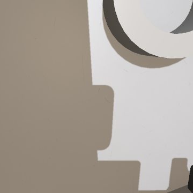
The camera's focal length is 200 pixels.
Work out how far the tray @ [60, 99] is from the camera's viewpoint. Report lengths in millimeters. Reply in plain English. The distance between the lens and the tray @ [60, 99] is 100 millimeters.
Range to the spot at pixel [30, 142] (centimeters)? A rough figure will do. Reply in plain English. The distance from the camera to the spot at pixel [30, 142] is 10 centimeters.
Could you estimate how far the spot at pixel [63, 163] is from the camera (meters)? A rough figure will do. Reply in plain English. The camera sees the spot at pixel [63, 163] at a depth of 0.11 meters.
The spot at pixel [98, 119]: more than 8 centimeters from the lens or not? yes
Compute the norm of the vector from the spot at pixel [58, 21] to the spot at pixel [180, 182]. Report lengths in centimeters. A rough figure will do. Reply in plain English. The spot at pixel [180, 182] lies at a distance from the spot at pixel [58, 21] of about 11 centimeters.
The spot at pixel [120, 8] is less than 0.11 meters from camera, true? yes
